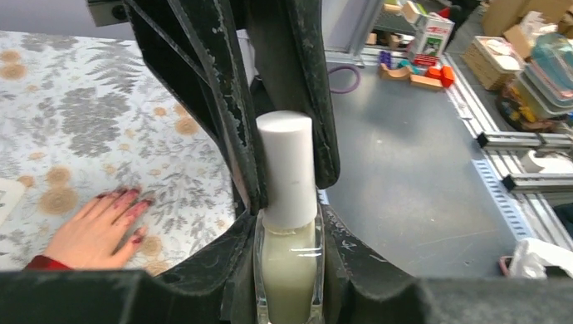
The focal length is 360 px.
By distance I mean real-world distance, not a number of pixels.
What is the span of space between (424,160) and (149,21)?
0.66m

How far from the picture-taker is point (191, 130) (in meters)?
0.61

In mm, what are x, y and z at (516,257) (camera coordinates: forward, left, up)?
(557, -371, -153)

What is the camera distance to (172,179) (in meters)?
0.55

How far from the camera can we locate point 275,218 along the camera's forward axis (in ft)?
0.33

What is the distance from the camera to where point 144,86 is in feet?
2.14

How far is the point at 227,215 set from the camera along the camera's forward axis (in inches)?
20.80

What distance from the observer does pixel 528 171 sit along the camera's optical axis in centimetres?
73.6

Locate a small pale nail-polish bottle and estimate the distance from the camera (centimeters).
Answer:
[289,276], 10.0 centimeters

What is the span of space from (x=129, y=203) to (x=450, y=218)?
516 mm

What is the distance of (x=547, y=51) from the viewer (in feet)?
7.05

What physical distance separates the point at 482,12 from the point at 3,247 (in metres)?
3.50

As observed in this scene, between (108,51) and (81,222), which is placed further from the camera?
(108,51)

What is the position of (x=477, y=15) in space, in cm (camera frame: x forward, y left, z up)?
(304.5, -165.3, 127.0)

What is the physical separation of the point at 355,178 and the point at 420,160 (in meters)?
0.16

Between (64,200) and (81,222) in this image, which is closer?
(81,222)

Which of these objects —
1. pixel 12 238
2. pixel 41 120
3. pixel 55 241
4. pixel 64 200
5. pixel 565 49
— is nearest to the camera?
pixel 55 241

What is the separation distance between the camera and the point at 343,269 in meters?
0.08
